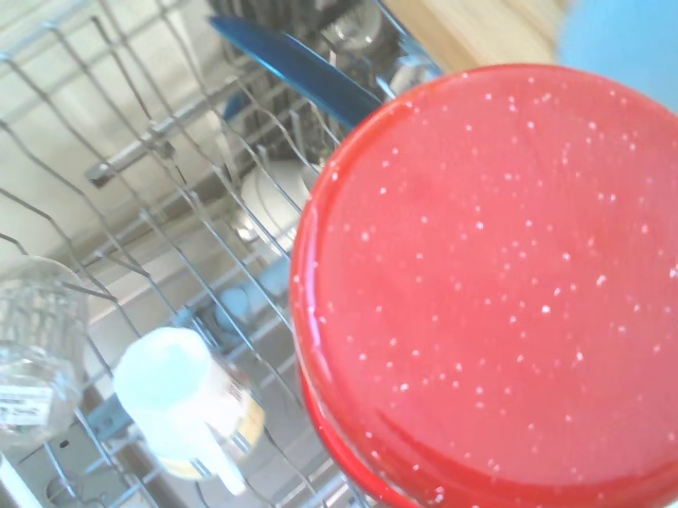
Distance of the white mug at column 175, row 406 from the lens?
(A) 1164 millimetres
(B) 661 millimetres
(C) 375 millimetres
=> C
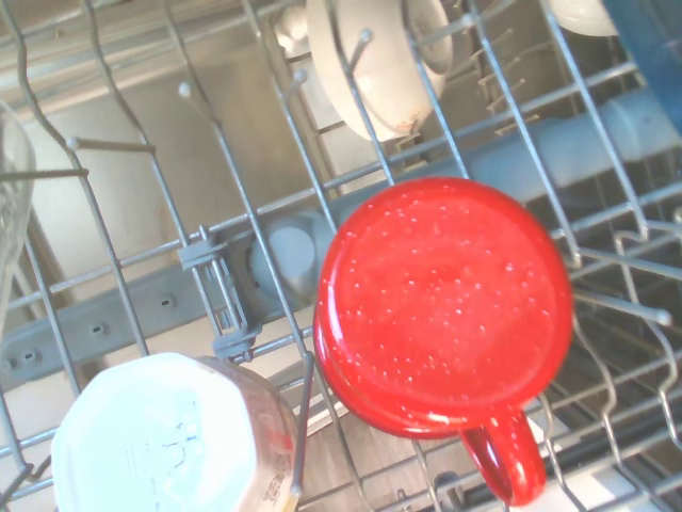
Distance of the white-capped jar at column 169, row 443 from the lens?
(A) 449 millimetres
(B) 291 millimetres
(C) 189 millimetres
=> C
